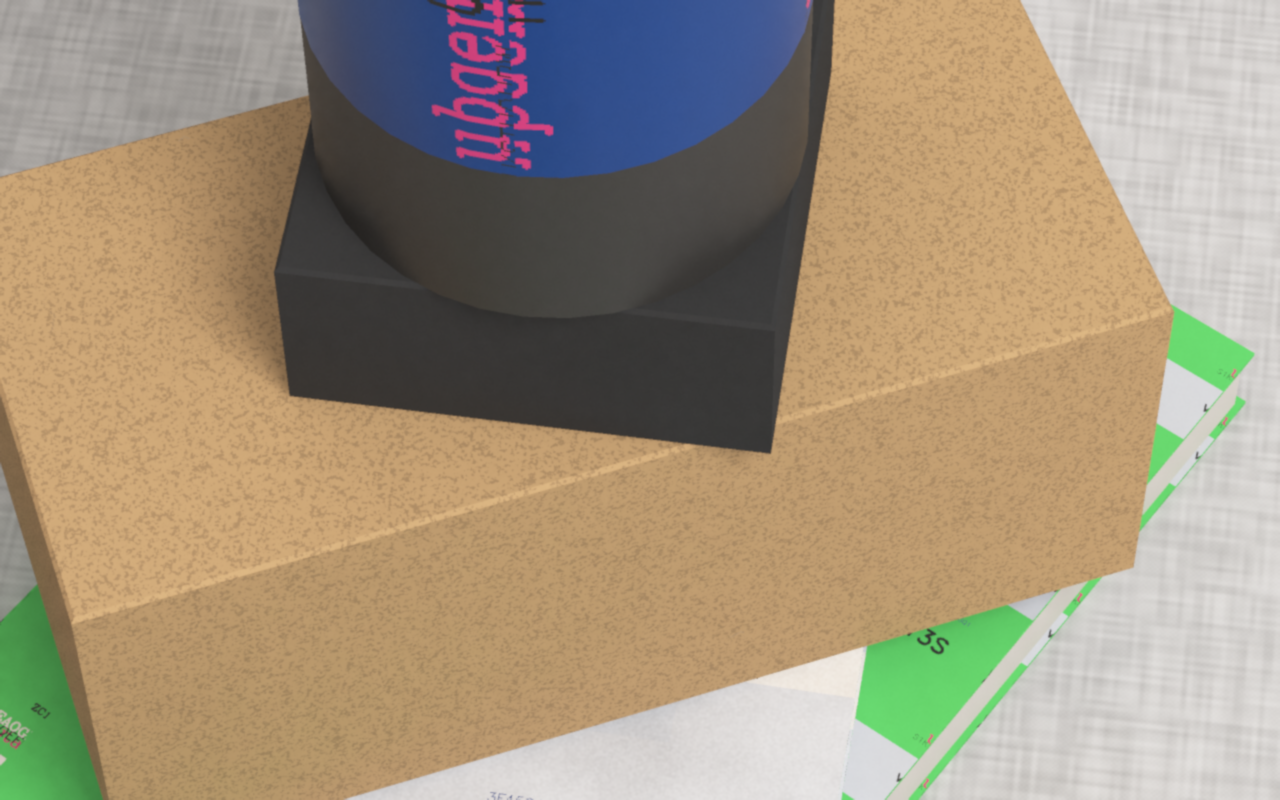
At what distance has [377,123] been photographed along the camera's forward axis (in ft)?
2.426

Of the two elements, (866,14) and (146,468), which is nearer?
(146,468)

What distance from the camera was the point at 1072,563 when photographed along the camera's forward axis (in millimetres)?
879

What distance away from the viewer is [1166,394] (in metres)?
0.929

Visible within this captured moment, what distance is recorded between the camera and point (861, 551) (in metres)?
0.849

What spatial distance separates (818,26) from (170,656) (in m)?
0.162

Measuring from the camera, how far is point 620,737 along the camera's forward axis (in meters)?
0.869

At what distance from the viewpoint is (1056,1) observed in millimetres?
1013

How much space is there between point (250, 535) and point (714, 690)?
0.123 m

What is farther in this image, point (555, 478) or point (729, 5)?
point (555, 478)

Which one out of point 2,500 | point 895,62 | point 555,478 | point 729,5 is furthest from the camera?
point 2,500

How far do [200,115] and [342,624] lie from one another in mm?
218

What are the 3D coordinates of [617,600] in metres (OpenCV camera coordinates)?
(-0.004, 0.037, 0.834)

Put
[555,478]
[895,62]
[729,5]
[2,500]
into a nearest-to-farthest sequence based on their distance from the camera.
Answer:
1. [729,5]
2. [555,478]
3. [895,62]
4. [2,500]

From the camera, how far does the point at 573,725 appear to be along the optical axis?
866mm

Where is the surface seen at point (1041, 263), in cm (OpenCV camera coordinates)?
(7.4, -2.5, 82.1)

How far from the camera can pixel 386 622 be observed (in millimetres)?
814

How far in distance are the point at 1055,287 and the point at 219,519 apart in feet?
0.520

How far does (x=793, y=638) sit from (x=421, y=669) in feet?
0.260

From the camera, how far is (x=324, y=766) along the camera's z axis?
848mm

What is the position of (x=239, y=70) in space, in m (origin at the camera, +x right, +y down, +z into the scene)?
(-0.090, -0.074, 1.003)

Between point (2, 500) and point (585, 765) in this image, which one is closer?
point (585, 765)

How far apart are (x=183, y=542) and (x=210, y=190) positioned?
0.078 m
